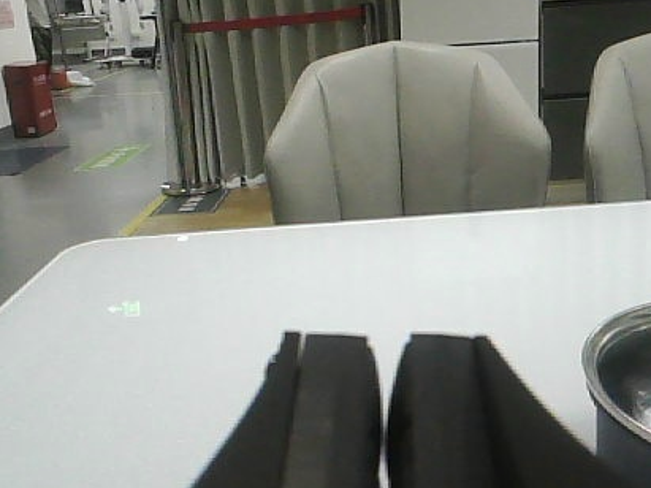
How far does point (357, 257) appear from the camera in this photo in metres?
0.807

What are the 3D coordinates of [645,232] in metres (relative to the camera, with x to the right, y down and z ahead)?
(0.338, -0.012, 0.798)

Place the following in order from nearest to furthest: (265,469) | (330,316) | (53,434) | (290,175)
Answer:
(265,469)
(53,434)
(330,316)
(290,175)

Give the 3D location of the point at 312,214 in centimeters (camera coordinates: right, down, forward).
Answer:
(-2.1, -5.0, 133.5)

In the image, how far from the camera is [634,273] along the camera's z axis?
0.699m

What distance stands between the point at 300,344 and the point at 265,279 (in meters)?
0.655

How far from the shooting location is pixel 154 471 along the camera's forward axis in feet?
1.593

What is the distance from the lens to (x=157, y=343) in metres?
0.657

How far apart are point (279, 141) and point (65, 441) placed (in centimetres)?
83.1

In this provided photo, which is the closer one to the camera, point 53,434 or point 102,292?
point 53,434

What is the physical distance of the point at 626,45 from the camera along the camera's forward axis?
1.342m

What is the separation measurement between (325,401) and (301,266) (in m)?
0.691

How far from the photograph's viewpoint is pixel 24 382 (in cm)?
61.1

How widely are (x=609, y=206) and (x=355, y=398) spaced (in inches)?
33.65

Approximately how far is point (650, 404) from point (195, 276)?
534 mm

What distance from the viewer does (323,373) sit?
0.347 ft

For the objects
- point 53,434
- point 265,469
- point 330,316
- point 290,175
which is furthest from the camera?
point 290,175

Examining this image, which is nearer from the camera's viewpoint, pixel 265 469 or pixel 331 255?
pixel 265 469

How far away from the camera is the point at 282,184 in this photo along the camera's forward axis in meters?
1.300

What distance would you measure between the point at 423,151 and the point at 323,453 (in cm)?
131.9

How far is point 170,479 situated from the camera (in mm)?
475

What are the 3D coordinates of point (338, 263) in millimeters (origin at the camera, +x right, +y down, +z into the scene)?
(13, 20, 791)

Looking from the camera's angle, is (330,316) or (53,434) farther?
(330,316)
